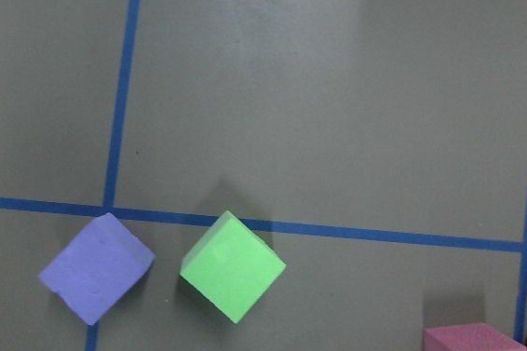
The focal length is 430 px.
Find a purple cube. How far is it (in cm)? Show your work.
Location: (102, 263)
Edges: (71, 242), (124, 293)
Apparent size = √((124 − 71)² + (293 − 242)²) = 74 px
Physical size ≈ 5.7 cm
Depth = focal length × physical size ÷ apparent size = 430 × 5.7 ÷ 74 = 33.1 cm
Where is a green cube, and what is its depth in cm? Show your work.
Location: (230, 266)
Edges: (205, 296), (257, 236)
Apparent size = √((257 − 205)² + (296 − 236)²) = 79 px
Physical size ≈ 6.2 cm
Depth = focal length × physical size ÷ apparent size = 430 × 6.2 ÷ 79 = 33.7 cm
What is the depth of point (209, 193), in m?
0.40
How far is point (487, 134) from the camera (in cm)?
41.2
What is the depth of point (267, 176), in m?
0.40
